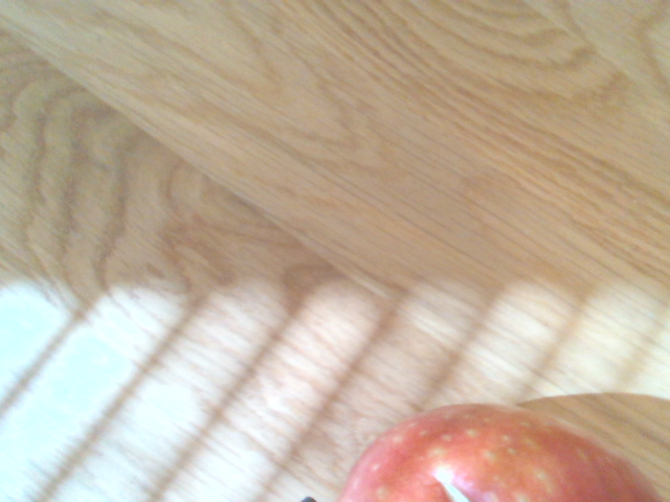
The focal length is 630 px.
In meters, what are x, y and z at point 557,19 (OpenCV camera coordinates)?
(0.068, -0.069, 0.197)

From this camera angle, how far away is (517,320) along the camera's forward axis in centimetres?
17.9

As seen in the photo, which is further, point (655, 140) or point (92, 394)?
point (655, 140)

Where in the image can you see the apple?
(503, 460)

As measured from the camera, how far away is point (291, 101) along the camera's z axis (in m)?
0.182

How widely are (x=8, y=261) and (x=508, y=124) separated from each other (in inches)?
5.63

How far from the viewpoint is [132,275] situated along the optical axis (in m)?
0.169

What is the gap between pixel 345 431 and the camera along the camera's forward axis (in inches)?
6.62

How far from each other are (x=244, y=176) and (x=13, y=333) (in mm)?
72

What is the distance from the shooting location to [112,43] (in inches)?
7.03

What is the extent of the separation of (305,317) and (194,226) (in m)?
0.039

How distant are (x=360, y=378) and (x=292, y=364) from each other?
19 mm

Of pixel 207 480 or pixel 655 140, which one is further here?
pixel 655 140

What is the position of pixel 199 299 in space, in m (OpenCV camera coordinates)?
(-0.037, 0.015, 0.170)

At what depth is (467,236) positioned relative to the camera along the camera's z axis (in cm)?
18.1

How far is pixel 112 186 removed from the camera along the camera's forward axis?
0.564 ft

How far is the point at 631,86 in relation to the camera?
0.196 m
